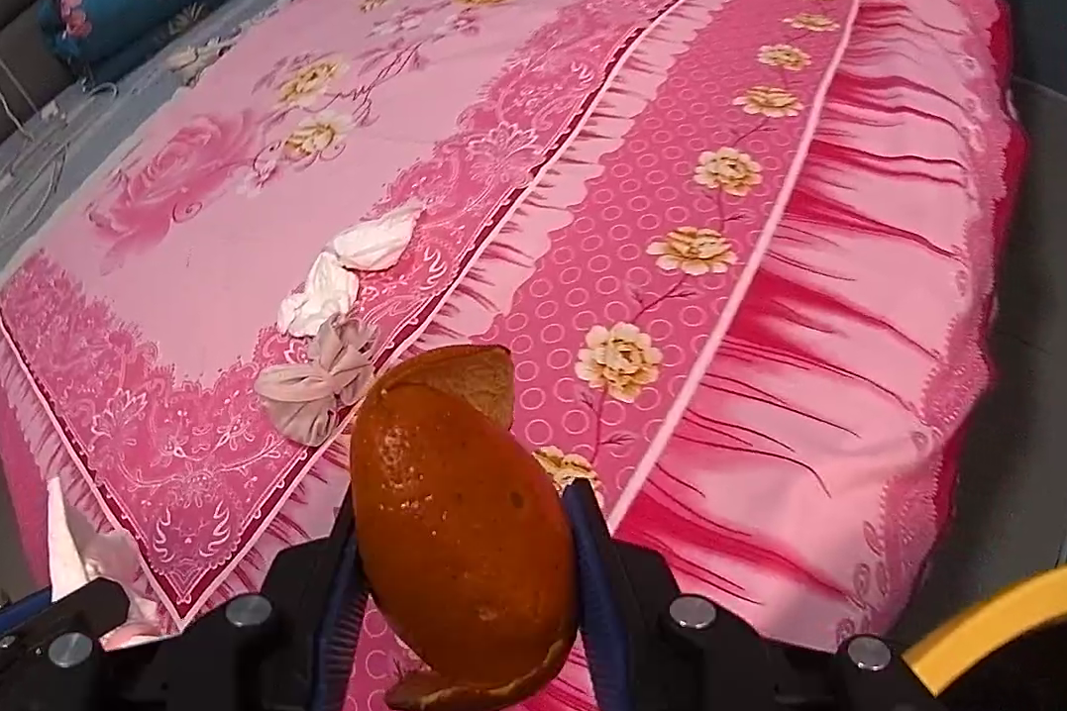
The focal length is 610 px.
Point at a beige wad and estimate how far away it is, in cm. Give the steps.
Pixel: (315, 384)
Endpoints: (272, 424), (373, 346)
Apparent size = sqrt((373 - 272)^2 + (424 - 346)^2) = 128 px
Physical size ≈ 8.1 cm
Distance from the camera = focal length * physical size / apparent size = 610 * 8.1 / 128 = 38.6 cm
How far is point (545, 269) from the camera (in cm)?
40.4
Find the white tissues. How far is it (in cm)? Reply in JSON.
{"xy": [351, 265], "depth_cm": 45.0}
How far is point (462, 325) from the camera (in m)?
0.395
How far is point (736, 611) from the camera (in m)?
0.231
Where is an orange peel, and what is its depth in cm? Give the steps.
Pixel: (470, 512)
Endpoints: (359, 552), (565, 512)
Apparent size = sqrt((565 - 359)^2 + (552 - 512)^2) = 210 px
Physical size ≈ 3.5 cm
Distance from the camera = focal length * physical size / apparent size = 610 * 3.5 / 210 = 10.2 cm
